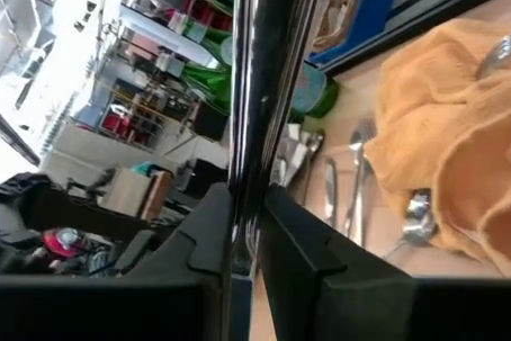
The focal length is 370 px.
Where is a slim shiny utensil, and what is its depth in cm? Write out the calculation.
Position in the image: (420, 224)
Opposite edges: (404, 223), (431, 237)
Size in pixels = √((431 − 404)² + (237 − 223)²) = 30 px
Actual size ≈ 2.8 cm
Distance = focal length × actual size ÷ size in pixels = 370 × 2.8 ÷ 30 = 34.5 cm
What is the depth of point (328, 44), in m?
2.455
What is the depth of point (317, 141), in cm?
60.9
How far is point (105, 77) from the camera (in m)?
4.652
